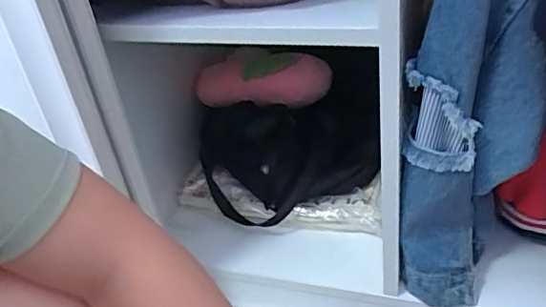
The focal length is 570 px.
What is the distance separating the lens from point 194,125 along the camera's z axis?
94.6 centimetres

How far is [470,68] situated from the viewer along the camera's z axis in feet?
1.690

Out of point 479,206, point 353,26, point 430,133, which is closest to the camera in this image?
point 353,26

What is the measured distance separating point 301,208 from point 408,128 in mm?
251

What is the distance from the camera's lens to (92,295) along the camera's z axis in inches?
12.47

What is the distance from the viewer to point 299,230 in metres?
0.823

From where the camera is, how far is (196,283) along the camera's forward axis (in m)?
0.325

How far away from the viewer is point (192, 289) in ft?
1.052

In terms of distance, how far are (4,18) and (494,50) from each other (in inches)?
17.50

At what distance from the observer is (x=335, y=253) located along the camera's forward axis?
793 millimetres

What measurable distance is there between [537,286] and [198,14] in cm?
52.9

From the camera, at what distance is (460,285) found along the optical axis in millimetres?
683

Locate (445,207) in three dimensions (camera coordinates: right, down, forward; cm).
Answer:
(18.9, 5.9, 61.9)

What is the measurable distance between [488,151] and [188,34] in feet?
1.063

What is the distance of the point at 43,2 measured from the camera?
1.617 ft

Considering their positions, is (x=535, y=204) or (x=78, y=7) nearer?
(x=78, y=7)

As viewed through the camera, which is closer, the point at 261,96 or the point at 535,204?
the point at 535,204

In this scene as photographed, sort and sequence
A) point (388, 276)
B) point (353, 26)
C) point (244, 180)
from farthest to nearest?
point (244, 180) → point (388, 276) → point (353, 26)

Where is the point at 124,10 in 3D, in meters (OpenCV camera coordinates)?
(-0.152, -0.147, 0.581)

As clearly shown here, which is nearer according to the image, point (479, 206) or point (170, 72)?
point (479, 206)

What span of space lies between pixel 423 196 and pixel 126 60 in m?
0.542

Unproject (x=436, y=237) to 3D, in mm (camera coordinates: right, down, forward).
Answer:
(190, 98, 655)

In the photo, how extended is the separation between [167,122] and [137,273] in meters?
0.650
